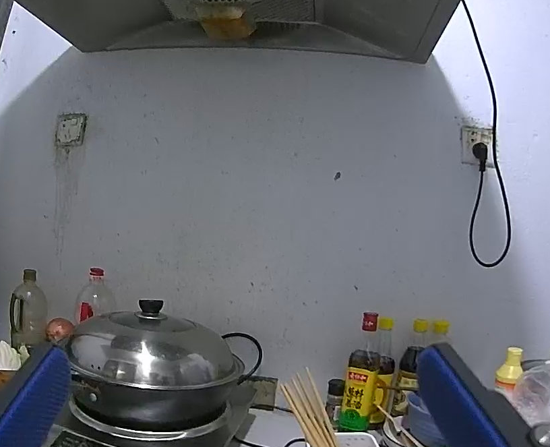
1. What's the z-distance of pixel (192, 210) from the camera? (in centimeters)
It's about 93.6 cm away.
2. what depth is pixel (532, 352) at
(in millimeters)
Estimated at 831 mm.
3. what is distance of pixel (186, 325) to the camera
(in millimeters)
Roughly 677 mm.
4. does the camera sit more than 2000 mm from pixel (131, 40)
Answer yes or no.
no
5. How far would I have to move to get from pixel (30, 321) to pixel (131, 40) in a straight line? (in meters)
Somewhere around 0.764 m.
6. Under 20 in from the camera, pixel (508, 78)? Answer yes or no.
no
